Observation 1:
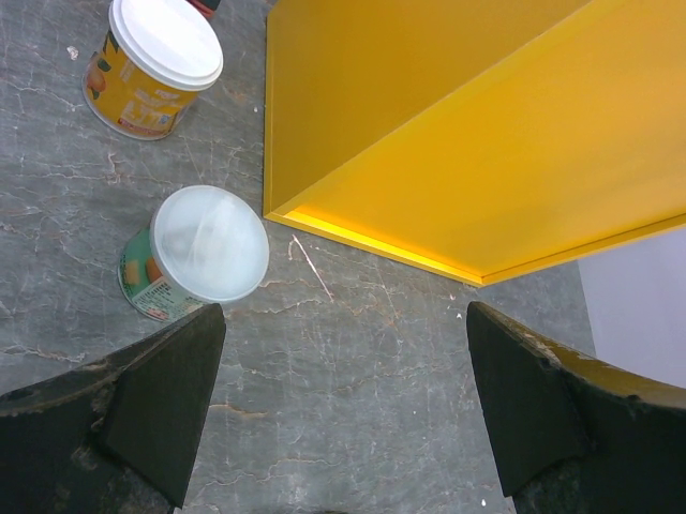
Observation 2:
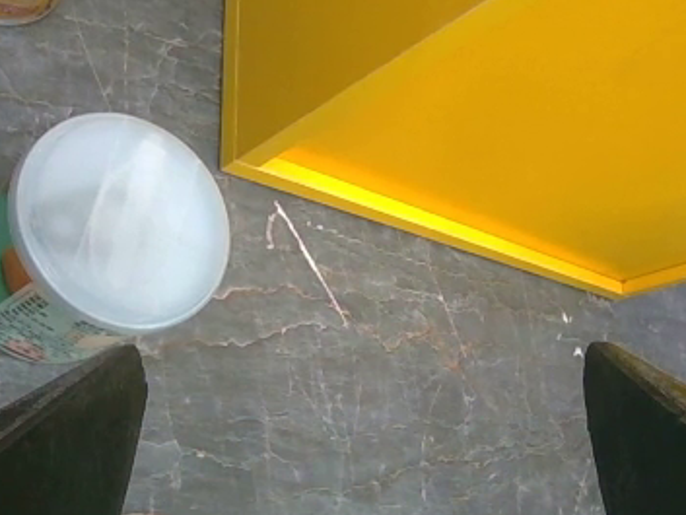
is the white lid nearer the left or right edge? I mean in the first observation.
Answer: left
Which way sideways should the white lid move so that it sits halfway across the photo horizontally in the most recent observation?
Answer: right
